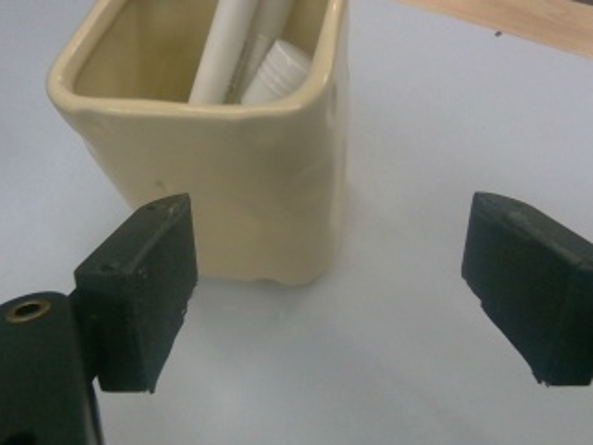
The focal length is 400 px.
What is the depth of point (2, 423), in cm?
4.8
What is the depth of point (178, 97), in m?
0.176
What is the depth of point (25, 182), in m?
0.240
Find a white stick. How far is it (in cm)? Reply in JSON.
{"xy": [232, 47], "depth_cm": 14.0}
